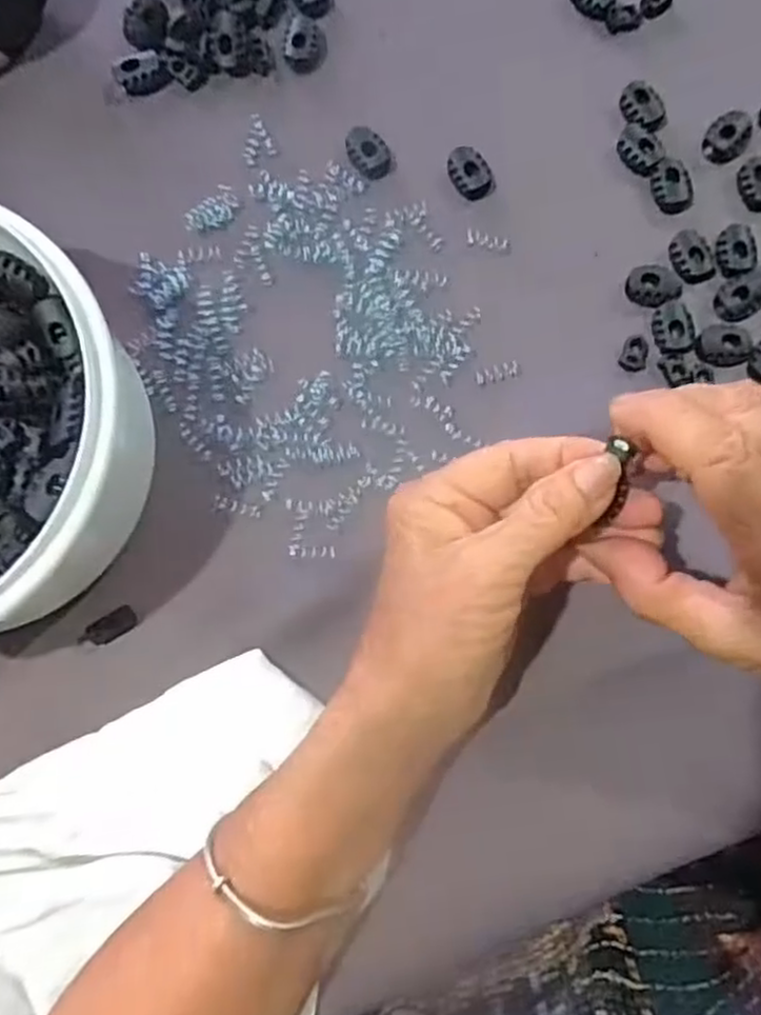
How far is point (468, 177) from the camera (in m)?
0.33
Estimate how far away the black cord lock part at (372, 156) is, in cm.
33.0
